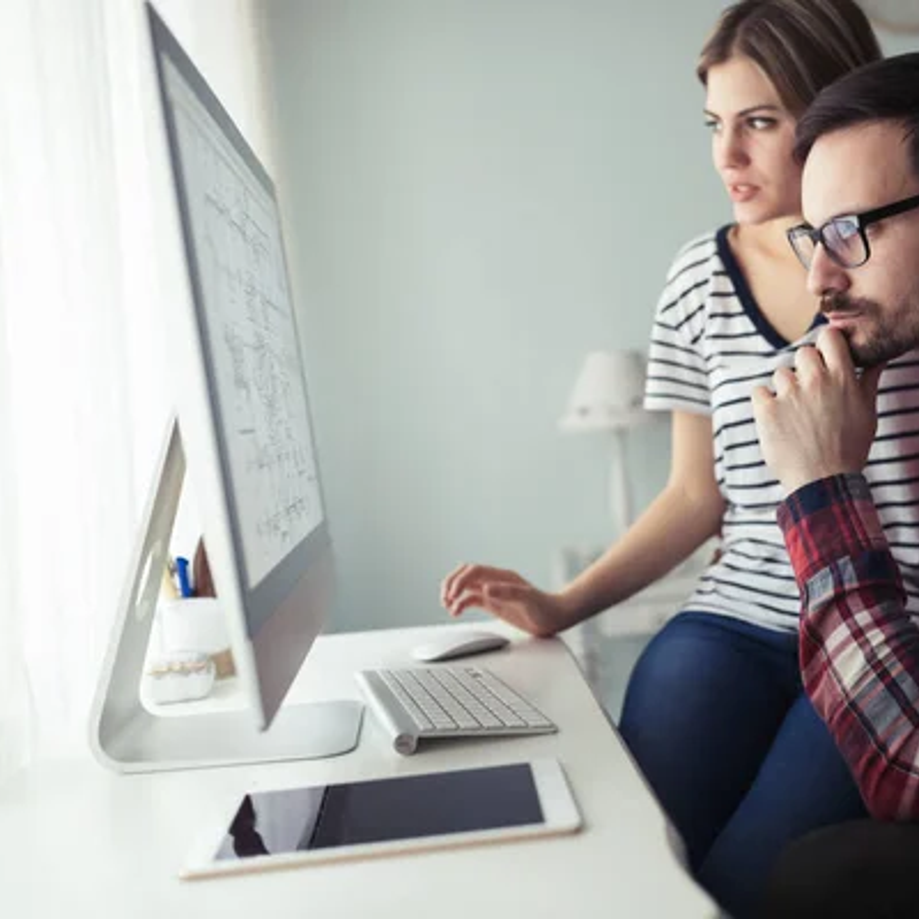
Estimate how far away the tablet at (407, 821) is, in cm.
77.2
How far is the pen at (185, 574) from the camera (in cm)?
123.2
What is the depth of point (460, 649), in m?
1.275
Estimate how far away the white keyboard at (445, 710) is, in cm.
101.2
